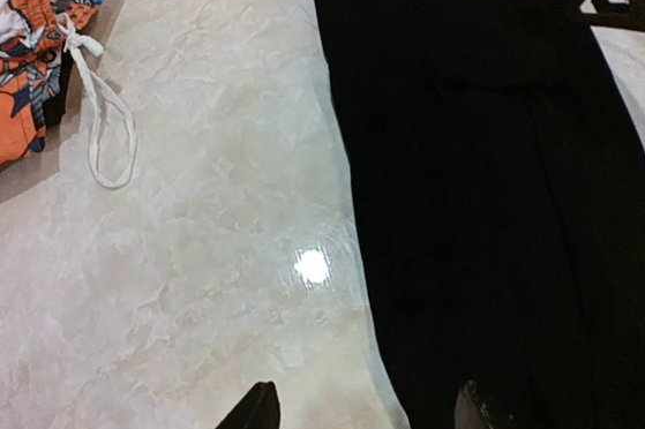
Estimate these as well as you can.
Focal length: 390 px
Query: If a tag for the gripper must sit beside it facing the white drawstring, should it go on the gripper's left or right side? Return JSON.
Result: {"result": "left"}
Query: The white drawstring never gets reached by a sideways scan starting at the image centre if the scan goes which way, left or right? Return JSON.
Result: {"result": "right"}
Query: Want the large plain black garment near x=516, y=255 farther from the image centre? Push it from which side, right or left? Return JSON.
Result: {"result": "left"}
